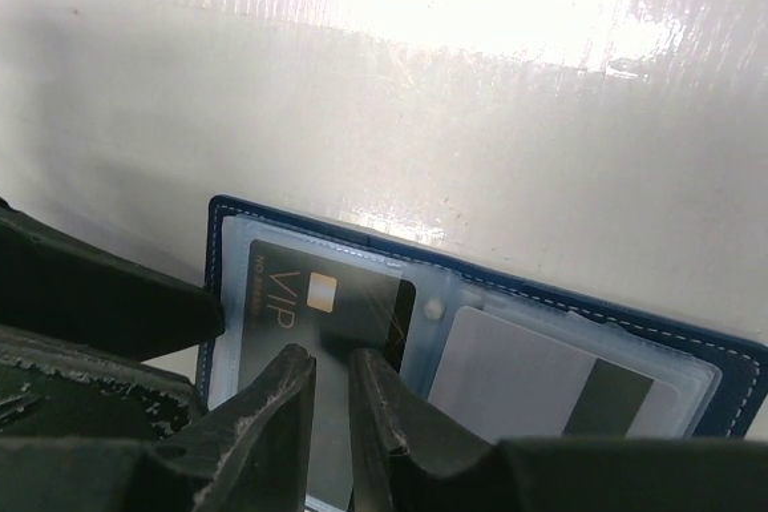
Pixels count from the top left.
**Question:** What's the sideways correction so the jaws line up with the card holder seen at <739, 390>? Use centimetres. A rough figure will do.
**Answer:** right 10

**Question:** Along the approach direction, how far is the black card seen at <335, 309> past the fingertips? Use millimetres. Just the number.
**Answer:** 14

